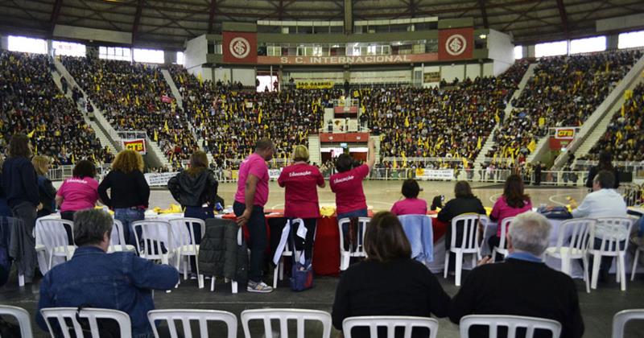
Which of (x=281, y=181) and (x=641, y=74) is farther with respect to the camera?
(x=641, y=74)

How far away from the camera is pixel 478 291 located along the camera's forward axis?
2.40 m

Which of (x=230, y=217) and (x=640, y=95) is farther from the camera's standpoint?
(x=640, y=95)

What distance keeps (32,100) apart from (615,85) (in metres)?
34.1

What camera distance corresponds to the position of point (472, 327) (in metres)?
2.40

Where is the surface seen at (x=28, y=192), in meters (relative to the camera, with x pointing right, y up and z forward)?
(-3.56, -0.29, 5.42)

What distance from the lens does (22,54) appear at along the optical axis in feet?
104

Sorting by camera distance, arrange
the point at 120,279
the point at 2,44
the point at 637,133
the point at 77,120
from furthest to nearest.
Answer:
1. the point at 2,44
2. the point at 77,120
3. the point at 637,133
4. the point at 120,279

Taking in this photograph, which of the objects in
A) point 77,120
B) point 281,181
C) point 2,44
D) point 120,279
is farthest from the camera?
point 2,44

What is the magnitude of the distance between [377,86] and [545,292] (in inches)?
1492

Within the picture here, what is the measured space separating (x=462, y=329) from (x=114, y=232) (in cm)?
452

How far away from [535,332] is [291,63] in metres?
38.1

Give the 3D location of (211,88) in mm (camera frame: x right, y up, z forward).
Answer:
(-9019, 6526, 36375)

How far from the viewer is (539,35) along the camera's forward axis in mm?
38312

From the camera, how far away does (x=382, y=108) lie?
33.8m

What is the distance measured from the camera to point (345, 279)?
2.49 meters

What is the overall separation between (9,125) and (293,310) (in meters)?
24.6

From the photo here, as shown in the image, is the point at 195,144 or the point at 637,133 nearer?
the point at 637,133

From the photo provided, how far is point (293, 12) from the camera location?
124 ft

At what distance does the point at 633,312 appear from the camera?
2.07 m

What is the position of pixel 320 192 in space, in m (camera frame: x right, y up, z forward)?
(-0.05, -0.93, 17.45)

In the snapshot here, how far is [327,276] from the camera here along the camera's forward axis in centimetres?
577

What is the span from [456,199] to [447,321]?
1660 mm
